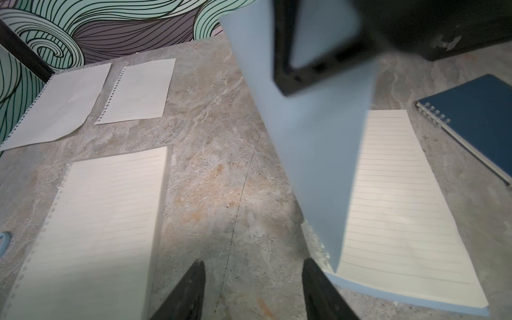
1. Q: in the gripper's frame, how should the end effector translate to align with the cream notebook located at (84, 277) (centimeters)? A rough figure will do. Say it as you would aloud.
Left twenty-two centimetres and down fourteen centimetres
